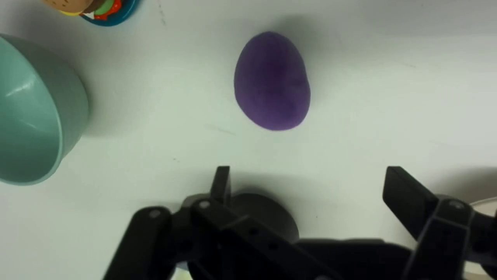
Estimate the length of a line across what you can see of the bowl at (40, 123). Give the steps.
Actual span: about 13.4 cm
Edges: (44, 49), (44, 180)
Apparent span = 180 - 49 = 131 px
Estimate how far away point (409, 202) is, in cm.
13.3
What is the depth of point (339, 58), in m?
0.269
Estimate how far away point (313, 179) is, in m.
0.325
